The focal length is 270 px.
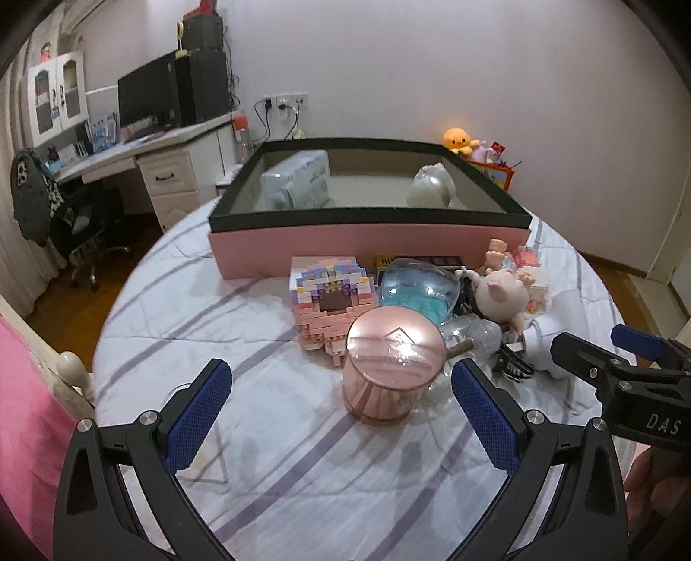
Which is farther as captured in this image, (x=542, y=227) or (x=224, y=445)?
(x=542, y=227)

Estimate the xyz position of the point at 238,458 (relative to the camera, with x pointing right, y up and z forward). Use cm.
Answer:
(-5.2, -9.1, 10.9)

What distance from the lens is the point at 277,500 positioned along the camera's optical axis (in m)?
0.095

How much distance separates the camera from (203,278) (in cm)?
20.8

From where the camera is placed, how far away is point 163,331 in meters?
0.165

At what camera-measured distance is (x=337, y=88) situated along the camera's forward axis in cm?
105.2

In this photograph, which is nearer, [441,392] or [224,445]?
[224,445]

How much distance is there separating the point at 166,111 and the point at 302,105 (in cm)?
78.3

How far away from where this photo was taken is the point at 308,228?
0.616 ft

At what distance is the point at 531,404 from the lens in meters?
0.128

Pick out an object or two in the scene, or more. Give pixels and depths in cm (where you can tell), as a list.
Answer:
- wrapped pack (298, 179): 23.2 cm
- pink block house (331, 302): 15.8 cm
- pink round tin (387, 367): 10.5 cm
- striped bedsheet (182, 302): 18.7 cm
- pig doll (503, 298): 15.3 cm
- clear plastic bottle (473, 335)

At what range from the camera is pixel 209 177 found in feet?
3.340

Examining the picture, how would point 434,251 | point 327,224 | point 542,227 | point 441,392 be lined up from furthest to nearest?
point 542,227 > point 434,251 > point 327,224 > point 441,392

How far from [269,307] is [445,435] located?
144mm

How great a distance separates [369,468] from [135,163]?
52.17 inches

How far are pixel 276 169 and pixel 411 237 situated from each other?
0.141m

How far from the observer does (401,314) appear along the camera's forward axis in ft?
0.408

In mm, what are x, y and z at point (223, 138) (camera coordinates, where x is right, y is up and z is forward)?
(-555, 700, 1051)
